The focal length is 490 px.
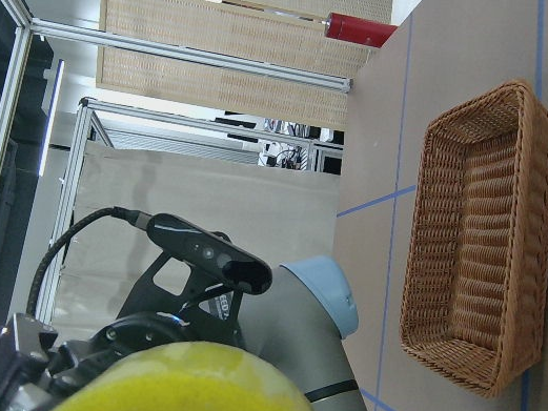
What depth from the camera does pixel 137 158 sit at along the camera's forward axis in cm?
173.5

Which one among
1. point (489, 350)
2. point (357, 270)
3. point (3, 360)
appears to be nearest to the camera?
point (3, 360)

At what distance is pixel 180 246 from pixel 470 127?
18.96 inches

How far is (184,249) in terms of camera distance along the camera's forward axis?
0.316 m

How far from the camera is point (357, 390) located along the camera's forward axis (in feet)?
1.267

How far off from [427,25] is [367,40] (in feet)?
0.966

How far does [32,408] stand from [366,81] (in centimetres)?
119.9

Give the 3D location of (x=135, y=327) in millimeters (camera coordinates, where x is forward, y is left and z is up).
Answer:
(279, 80, -71)

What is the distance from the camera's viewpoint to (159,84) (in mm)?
1716

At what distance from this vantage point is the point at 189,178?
174.9cm

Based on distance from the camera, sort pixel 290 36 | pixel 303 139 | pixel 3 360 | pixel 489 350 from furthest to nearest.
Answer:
pixel 303 139, pixel 290 36, pixel 489 350, pixel 3 360

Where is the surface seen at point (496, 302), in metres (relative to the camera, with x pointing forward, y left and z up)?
(0.575, -0.259, -0.112)

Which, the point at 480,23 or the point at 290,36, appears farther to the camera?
the point at 290,36

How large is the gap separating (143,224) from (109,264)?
1.461 metres

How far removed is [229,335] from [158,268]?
6.9cm

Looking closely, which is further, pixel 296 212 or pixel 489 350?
pixel 296 212

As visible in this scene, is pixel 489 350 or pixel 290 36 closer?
pixel 489 350

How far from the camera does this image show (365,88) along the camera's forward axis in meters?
1.276

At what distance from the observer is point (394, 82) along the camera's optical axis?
1076 millimetres

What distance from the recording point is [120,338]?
0.274 metres

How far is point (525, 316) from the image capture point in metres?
0.497

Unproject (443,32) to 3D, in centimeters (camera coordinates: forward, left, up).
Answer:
(87.8, -30.3, 31.1)

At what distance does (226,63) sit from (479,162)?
0.789 metres
